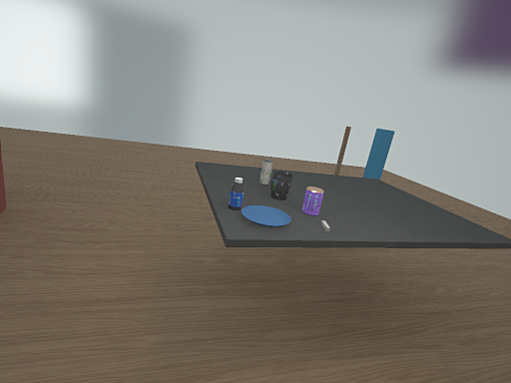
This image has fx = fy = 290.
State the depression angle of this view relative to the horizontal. 17°.
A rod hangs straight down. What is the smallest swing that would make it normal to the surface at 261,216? 2°.
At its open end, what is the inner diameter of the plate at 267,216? 18.6cm.
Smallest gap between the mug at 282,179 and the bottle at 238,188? 19.5cm.
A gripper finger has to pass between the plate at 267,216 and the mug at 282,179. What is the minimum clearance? 13.1cm.
